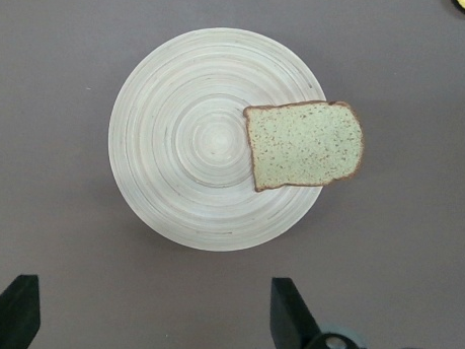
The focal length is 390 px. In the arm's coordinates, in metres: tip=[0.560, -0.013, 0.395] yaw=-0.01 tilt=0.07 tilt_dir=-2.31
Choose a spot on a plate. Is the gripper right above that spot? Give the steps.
Plate: pixel (179, 151)
Spot straight below the gripper: (187, 142)
Offset right in the picture ~ -0.011 m
Offset up in the picture ~ -0.013 m
Picture right, in the arm's axes = (cos(yaw), sin(yaw)) = (cos(-0.01), sin(-0.01)) = (1.000, -0.010)
Picture up, in the arm's axes = (-sin(yaw), cos(yaw)) = (0.010, 1.000)
Move = offset right * picture right + offset up * picture up = -0.011 * (1.000, -0.010) + (-0.013) * (0.010, 1.000) = (-0.011, -0.013) m
Goal = tip + move = (0.560, -0.013) + (-0.011, -0.013) = (0.549, -0.026) m
Distance to move = sqrt((-0.011)**2 + (-0.013)**2) = 0.017 m
Lined up (within 0.02 m)? 0.017 < 0.02, so yes
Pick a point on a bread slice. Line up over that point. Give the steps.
Bread slice: pixel (307, 142)
Spot straight below the gripper: (187, 142)
Offset right in the picture ~ 0.154 m
Offset up in the picture ~ 0.005 m
Picture right, in the arm's axes = (cos(yaw), sin(yaw)) = (cos(-0.01), sin(-0.01)) = (1.000, -0.010)
Picture up, in the arm's axes = (-sin(yaw), cos(yaw)) = (0.010, 1.000)
Move = offset right * picture right + offset up * picture up = 0.154 * (1.000, -0.010) + 0.005 * (0.010, 1.000) = (0.154, 0.003) m
Goal = tip + move = (0.560, -0.013) + (0.154, 0.003) = (0.714, -0.010) m
Distance to move = sqrt(0.154**2 + 0.003**2) = 0.154 m
Lined up before moving (within 0.02 m)? 0.154 >= 0.02, so no
